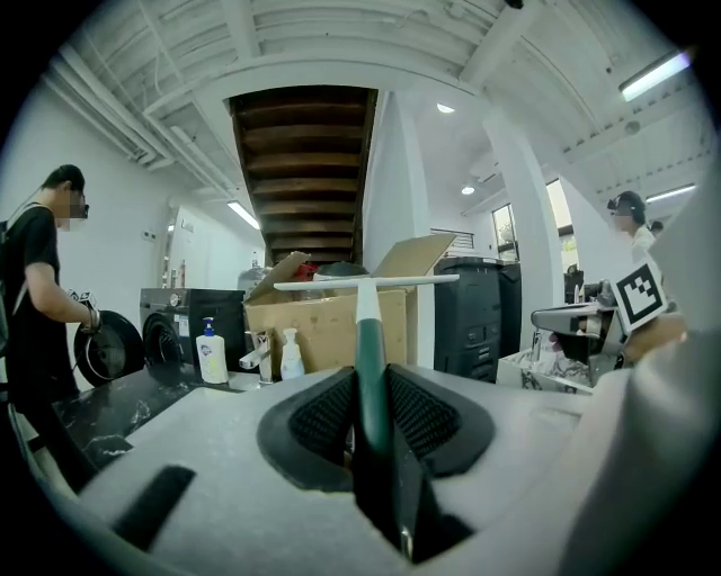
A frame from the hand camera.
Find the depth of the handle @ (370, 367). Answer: approximately 10.2 centimetres
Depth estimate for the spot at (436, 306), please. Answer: approximately 101.0 centimetres
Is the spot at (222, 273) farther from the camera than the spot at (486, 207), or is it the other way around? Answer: the spot at (486, 207)
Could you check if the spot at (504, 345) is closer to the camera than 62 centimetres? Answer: no
